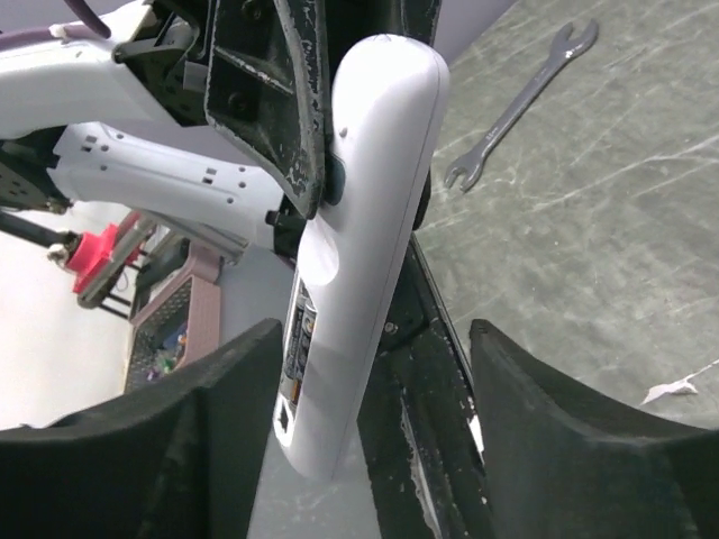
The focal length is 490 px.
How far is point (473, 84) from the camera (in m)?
0.597
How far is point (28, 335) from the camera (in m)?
2.518
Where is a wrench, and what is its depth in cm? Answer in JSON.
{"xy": [567, 49], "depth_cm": 50.8}
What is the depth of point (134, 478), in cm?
6.2
